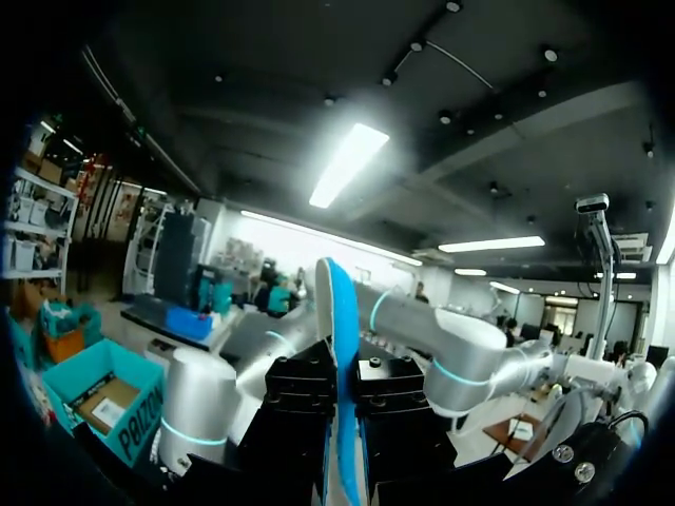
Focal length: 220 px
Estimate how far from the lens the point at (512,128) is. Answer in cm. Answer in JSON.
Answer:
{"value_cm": 121.6}
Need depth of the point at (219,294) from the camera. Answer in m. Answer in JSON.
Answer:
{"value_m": 1.770}
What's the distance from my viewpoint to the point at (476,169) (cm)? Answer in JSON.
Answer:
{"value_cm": 243.0}
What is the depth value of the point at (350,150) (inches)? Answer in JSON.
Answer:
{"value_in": 73.9}
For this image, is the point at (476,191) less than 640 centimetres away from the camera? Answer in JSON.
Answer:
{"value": true}
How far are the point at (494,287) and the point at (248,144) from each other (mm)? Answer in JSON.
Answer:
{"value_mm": 6903}
